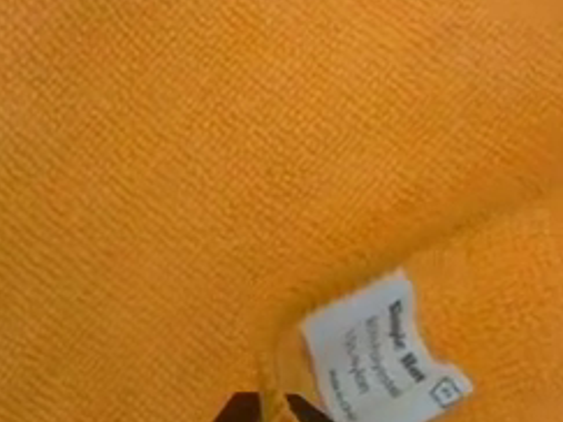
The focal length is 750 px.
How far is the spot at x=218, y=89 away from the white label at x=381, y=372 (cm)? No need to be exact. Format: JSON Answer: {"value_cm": 6}
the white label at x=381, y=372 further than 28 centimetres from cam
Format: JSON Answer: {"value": false}
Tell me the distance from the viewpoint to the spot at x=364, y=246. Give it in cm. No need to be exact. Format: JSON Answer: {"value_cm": 14}
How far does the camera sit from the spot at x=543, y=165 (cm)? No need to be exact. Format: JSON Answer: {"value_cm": 15}
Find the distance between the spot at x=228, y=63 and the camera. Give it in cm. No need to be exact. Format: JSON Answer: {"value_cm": 14}
